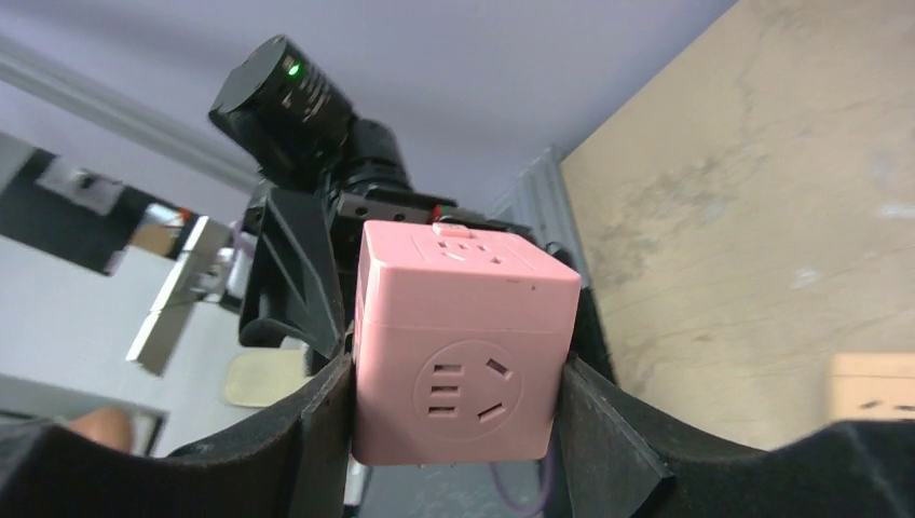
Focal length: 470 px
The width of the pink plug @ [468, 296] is 55 millimeters.
